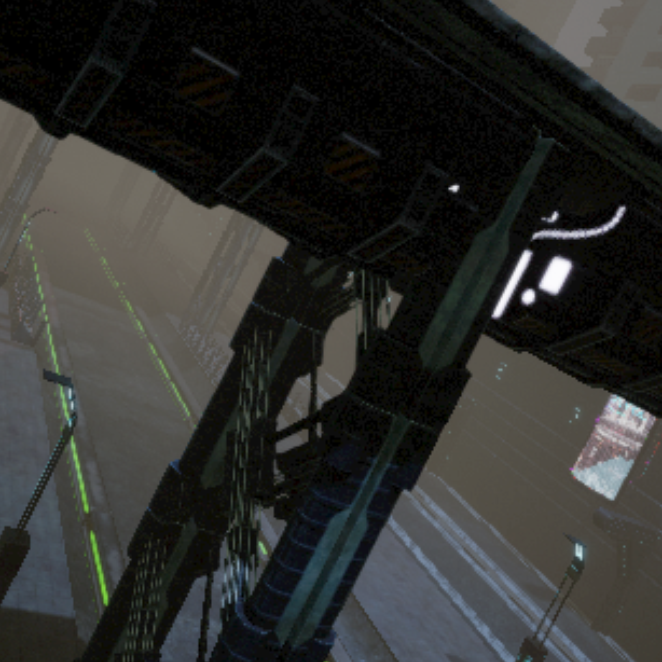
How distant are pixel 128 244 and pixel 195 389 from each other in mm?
27713

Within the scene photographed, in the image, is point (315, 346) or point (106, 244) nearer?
point (315, 346)

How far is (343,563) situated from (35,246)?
45061mm

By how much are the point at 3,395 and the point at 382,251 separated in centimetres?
2149

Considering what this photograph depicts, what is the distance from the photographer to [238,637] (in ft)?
23.0

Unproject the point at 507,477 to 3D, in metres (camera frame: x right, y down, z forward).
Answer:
(9.01, 7.21, 39.30)

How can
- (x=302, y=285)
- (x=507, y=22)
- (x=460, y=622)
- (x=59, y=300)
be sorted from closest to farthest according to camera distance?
1. (x=507, y=22)
2. (x=302, y=285)
3. (x=460, y=622)
4. (x=59, y=300)

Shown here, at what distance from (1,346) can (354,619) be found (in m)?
16.6

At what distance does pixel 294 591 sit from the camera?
7076 millimetres

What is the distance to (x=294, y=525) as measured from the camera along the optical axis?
274 inches

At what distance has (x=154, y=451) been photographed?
28.7 metres

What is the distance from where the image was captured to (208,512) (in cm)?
949

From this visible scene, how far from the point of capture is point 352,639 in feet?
76.1

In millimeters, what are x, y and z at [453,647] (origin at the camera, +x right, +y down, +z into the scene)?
(3717, 9769, 24712)

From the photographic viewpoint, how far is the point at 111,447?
27010 millimetres

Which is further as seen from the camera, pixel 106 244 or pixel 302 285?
pixel 106 244

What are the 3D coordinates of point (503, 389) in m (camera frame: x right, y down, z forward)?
(9.50, 2.84, 41.40)

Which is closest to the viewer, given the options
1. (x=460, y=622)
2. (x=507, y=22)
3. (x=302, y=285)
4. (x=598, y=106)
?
(x=507, y=22)

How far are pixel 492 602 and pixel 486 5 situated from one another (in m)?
28.9

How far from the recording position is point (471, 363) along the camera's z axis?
43873 millimetres

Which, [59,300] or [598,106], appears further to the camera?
[59,300]

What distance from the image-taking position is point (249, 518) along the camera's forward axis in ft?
25.4

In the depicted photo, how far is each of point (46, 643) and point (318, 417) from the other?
441 inches
